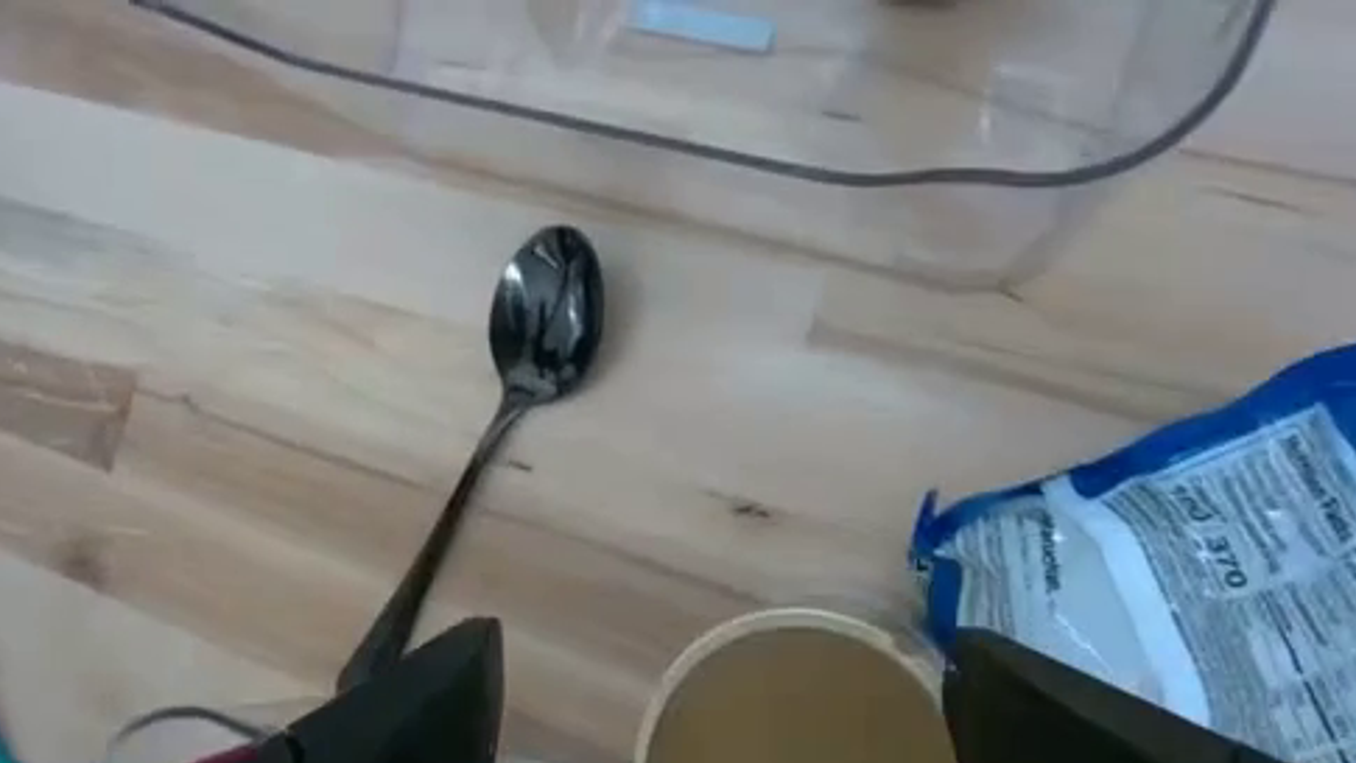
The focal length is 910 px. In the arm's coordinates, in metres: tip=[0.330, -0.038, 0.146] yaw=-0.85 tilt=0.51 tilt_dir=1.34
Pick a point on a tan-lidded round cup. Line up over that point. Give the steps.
Tan-lidded round cup: at (814, 619)
Spot straight below the gripper: (791, 631)
Error right in the image ≈ 0.005 m
Error up in the image ≈ 0.002 m
Image right, in the arm's axes = (cos(yaw), sin(yaw)) = (cos(-0.85), sin(-0.85)) = (0.660, -0.751)
Image up, in the arm's axes = (-sin(yaw), cos(yaw)) = (0.751, 0.660)
Move = error right · image right + error up · image up = 0.005 · (0.660, -0.751) + 0.002 · (0.751, 0.660) = (0.005, -0.002) m
Goal = tip + move = (0.330, -0.038) + (0.005, -0.002) = (0.335, -0.040) m
Distance to move = √(0.005² + (-0.002)²) = 0.005 m
Lined up to begin with (within 0.02 m)? 0.005 < 0.02, so yes
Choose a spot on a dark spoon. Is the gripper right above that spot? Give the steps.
Dark spoon: at (546, 320)
Spot straight below the gripper: (791, 631)
Error right in the image ≈ -0.085 m
Error up in the image ≈ 0.082 m
Image right, in the arm's axes = (cos(yaw), sin(yaw)) = (cos(-0.85), sin(-0.85)) = (0.660, -0.751)
Image up, in the arm's axes = (-sin(yaw), cos(yaw)) = (0.751, 0.660)
Move = error right · image right + error up · image up = -0.085 · (0.660, -0.751) + 0.082 · (0.751, 0.660) = (0.005, 0.118) m
Goal = tip + move = (0.330, -0.038) + (0.005, 0.118) = (0.335, 0.080) m
Distance to move = √(0.005² + 0.118²) = 0.118 m
Lined up (within 0.02 m)? 0.118 ≥ 0.02, so no
